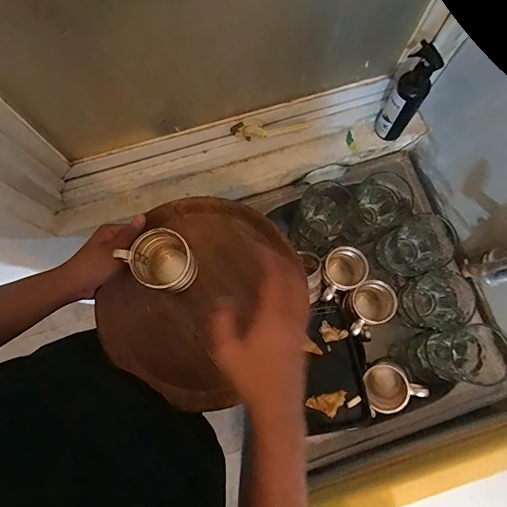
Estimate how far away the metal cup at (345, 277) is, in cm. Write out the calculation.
Opposite edges: (359, 250), (322, 300)
Physical size ≈ 11.7 cm
Size in the image = √((359 - 322)² + (300 - 250)²) = 62 px
Focal length ≈ 380 px
Distance = focal length × physical size / size in the image = 380 × 11.7 / 62 = 71.7 cm
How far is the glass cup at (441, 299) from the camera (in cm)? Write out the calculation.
Opposite edges: (398, 299), (476, 299)
Physical size ≈ 13.3 cm
Size in the image = 476 - 398 = 78 px
Distance = focal length × physical size / size in the image = 380 × 13.3 / 78 = 64.8 cm
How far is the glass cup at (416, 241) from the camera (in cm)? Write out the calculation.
Opposite edges: (375, 244), (456, 244)
Physical size ≈ 14.2 cm
Size in the image = 456 - 375 = 81 px
Distance = focal length × physical size / size in the image = 380 × 14.2 / 81 = 66.6 cm
